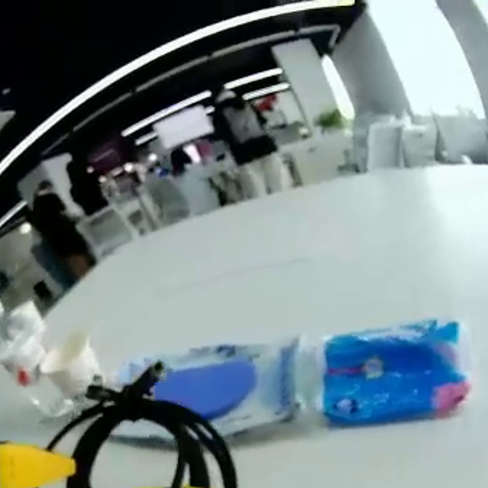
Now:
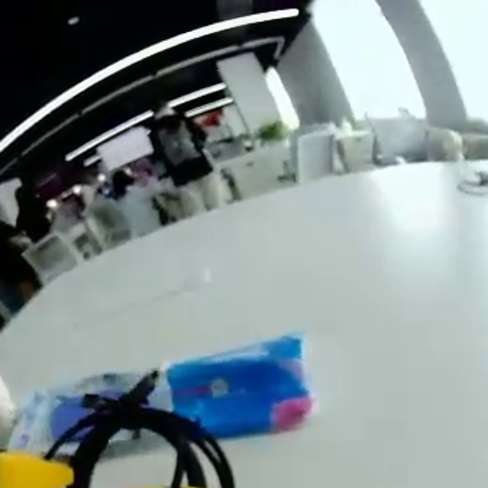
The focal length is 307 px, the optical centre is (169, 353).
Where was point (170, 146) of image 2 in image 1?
[236, 124]
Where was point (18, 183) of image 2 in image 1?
[68, 158]
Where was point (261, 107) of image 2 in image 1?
[318, 95]
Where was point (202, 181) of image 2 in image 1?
[264, 163]
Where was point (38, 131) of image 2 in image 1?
[90, 107]
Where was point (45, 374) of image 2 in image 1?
[130, 343]
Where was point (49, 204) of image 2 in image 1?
[101, 180]
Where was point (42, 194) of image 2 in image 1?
[97, 169]
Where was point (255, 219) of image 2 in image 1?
[344, 201]
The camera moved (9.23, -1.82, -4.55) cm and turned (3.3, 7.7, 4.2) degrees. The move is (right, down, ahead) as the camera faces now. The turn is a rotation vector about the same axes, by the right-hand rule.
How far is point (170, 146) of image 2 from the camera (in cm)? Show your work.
In image 1: (236, 124)
Lens distortion: too large to triangulate
Depth ≈ 220.7 cm
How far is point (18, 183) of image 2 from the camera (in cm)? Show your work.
In image 1: (68, 158)
Lens distortion: too large to triangulate
Depth ≈ 413.0 cm
